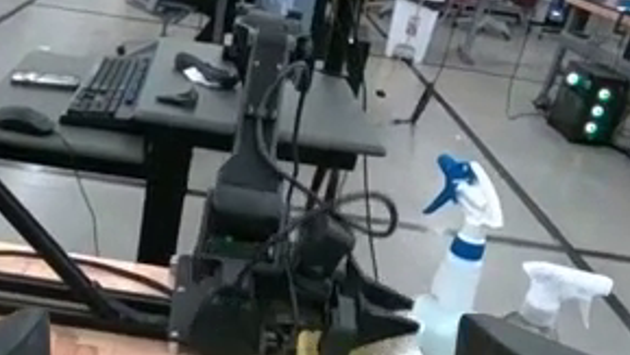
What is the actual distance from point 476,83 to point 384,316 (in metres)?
6.052

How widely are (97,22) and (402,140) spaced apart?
7.501 ft

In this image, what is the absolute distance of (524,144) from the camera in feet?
17.552

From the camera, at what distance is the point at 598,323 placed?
315.9cm

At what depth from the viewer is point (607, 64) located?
5605mm

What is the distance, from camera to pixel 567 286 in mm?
736

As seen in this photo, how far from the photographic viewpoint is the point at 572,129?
5575 mm

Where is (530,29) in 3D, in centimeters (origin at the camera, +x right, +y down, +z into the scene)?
(185.1, -129.3, 674.2)

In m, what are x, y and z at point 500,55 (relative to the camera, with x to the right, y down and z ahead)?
(1.626, -1.090, 6.858)

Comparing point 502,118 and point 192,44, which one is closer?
point 192,44

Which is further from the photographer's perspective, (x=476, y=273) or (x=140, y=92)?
(x=140, y=92)

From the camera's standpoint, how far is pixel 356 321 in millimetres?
658

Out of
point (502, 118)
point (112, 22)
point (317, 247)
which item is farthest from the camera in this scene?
point (502, 118)

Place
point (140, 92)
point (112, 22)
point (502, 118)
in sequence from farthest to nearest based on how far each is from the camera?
point (502, 118) → point (112, 22) → point (140, 92)

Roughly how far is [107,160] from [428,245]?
7.722 feet

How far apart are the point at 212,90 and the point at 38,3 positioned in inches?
169.34

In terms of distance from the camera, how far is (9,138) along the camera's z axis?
1222 mm

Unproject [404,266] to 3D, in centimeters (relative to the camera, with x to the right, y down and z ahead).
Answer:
(37.1, 39.0, 315.2)

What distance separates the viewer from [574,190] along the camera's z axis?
463.4 centimetres

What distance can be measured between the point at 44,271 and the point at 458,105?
5.222 meters

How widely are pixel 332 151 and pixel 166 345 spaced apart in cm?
55.6

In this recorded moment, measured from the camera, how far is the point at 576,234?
158.05 inches

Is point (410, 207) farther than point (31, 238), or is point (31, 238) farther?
point (410, 207)
